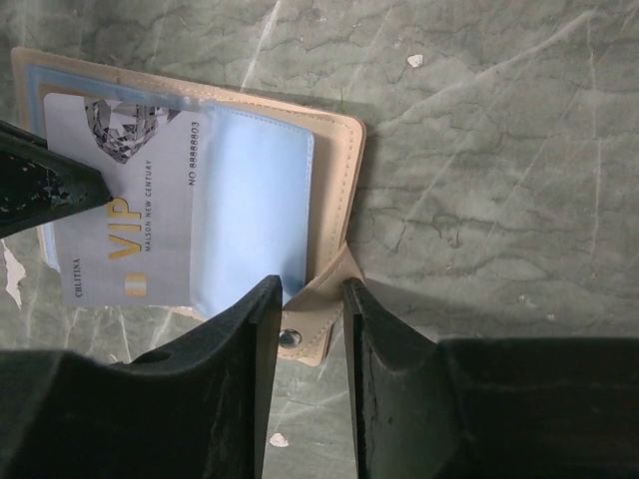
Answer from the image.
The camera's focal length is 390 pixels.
the spot at pixel [420, 338] camera depth (mm)	86
farther from camera (the spot at pixel [244, 374] vs the spot at pixel [613, 195])	spot at pixel [613, 195]
larger camera distance the spot at pixel [450, 63] or the spot at pixel [206, 285]	spot at pixel [206, 285]
which nearer the spot at pixel [60, 80] or the spot at pixel [140, 427]	spot at pixel [140, 427]
the spot at pixel [613, 195] distance from the spot at pixel [140, 427] (mm)	131
